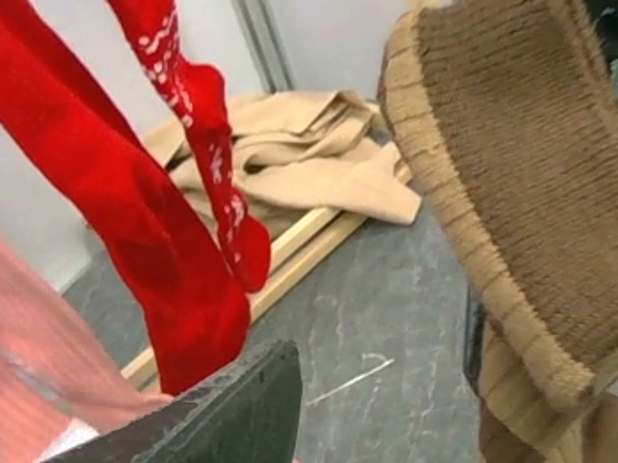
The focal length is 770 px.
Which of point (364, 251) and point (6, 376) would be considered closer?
point (6, 376)

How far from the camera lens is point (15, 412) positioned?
1.185 ft

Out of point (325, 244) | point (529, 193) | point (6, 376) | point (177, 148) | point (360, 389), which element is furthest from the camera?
point (177, 148)

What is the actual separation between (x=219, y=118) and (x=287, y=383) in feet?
0.873

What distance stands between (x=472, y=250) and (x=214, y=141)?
0.942 ft

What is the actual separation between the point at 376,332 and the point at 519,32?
1.589ft

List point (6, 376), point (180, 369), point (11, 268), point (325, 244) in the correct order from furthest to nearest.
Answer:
1. point (325, 244)
2. point (180, 369)
3. point (6, 376)
4. point (11, 268)

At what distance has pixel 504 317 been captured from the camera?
12.1cm

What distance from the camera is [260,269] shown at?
494mm

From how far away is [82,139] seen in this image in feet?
1.070

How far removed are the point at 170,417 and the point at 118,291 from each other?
64.4 centimetres

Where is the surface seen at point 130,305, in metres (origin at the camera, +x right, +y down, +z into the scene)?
(-0.146, 0.064, 0.714)

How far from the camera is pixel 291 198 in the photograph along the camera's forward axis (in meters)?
0.686

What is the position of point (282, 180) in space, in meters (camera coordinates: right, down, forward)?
(-0.020, -0.045, 0.716)

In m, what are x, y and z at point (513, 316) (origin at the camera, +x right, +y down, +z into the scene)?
(0.033, 0.014, 0.119)

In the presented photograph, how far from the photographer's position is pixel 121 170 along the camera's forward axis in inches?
13.36

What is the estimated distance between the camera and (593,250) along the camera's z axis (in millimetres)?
118

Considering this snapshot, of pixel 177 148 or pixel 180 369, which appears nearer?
pixel 180 369

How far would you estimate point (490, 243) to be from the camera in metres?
0.123

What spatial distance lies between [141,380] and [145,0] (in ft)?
1.057

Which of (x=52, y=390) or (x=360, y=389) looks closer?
(x=52, y=390)

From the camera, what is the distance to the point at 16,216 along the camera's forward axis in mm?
752
